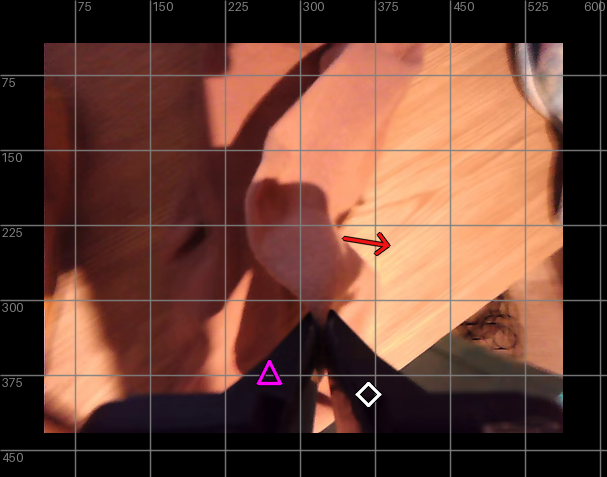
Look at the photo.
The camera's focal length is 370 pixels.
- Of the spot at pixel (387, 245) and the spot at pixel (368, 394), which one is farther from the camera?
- The spot at pixel (387, 245).
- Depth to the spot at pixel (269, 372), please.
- ~8.9 centimetres.
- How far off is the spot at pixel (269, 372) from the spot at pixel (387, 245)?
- ~17.1 centimetres.
